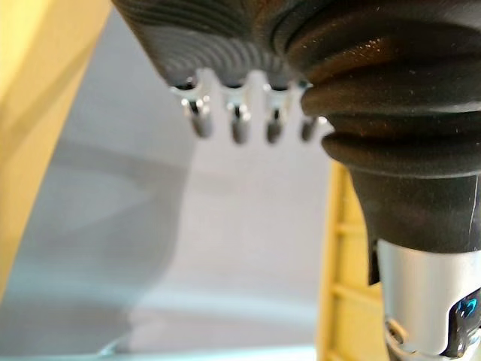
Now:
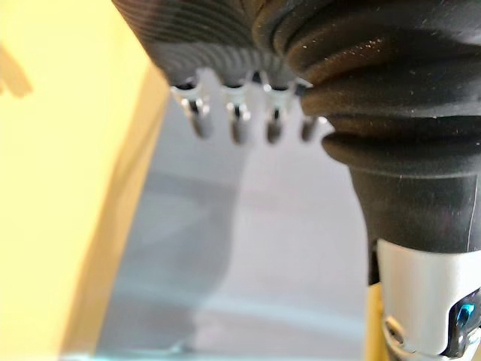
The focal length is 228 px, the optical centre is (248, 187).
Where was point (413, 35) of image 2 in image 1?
on the gripper
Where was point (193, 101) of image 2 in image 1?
on the gripper
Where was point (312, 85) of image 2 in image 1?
on the gripper
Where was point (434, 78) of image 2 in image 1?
on the gripper
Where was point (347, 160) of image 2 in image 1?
on the gripper
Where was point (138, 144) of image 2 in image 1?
[44, 87]
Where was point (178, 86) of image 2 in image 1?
on the gripper
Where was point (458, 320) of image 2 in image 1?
on the gripper
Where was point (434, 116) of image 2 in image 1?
on the gripper
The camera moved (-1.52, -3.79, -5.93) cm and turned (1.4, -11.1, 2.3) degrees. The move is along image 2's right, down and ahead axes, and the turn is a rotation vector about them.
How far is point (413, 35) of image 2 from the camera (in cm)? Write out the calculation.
Same point in image 1: it moves with the camera, so can't triangulate
Estimated depth ≈ 4.7 cm
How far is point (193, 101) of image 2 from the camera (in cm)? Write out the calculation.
Same point in image 1: it moves with the camera, so can't triangulate
Estimated depth ≈ 14.3 cm
